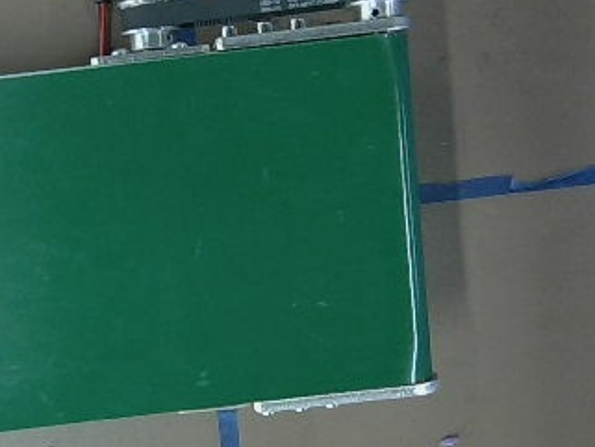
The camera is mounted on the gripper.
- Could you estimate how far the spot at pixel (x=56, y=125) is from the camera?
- ~13.8 inches
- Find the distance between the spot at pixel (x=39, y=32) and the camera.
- ~16.0 inches
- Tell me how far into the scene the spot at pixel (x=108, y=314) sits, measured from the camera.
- ~14.2 inches
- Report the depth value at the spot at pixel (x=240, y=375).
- ~14.5 inches
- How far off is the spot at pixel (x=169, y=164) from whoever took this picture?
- ~14.1 inches
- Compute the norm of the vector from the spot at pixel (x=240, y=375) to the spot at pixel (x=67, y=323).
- ~3.1 inches
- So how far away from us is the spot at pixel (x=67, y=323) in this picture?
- ~14.1 inches
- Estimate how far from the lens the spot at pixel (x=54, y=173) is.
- ~13.8 inches
